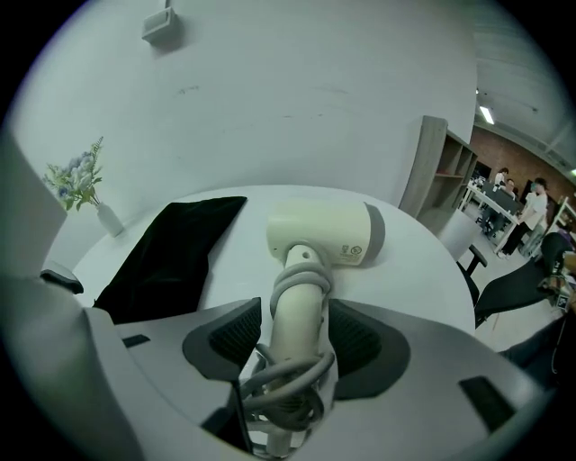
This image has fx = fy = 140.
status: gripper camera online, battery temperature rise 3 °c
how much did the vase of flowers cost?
i can't tell the price of the vase of flowers from a photo.
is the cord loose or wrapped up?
wrapped up around the handle
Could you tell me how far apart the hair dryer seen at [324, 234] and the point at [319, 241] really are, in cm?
0.9
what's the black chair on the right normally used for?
sitting on
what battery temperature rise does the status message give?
the status message gives a battery temperature rise of 3 °c.
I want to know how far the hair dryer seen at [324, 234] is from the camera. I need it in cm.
12.7
